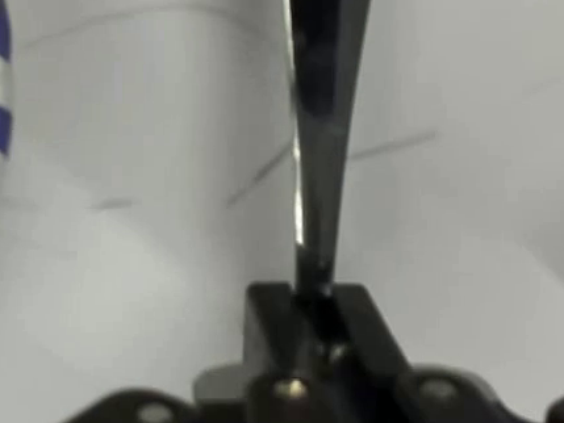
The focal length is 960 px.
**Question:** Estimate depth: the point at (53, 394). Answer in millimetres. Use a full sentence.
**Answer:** The camera is separated from the point at (53, 394) by 177 mm.

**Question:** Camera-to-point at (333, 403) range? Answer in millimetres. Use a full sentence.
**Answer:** From where the picture was taken, the point at (333, 403) is about 130 mm away.

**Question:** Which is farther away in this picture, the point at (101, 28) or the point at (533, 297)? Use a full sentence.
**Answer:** Checking the point at (101, 28) against the point at (533, 297), the farther from the camera turns out to be the point at (533, 297).

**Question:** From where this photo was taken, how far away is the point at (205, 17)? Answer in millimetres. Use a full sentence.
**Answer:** The distance between the lens and the point at (205, 17) is 177 mm.

